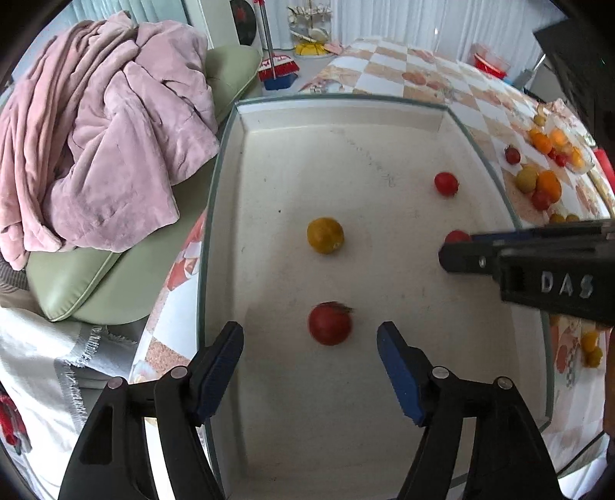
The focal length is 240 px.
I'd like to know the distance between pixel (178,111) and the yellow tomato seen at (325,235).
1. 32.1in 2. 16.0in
2

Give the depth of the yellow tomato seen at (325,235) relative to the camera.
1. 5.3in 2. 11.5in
1

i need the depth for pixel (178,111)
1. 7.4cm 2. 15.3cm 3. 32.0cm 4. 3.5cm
3

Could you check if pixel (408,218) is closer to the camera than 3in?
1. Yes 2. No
2

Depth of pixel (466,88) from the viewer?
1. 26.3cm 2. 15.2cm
1

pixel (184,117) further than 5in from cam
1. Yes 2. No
1

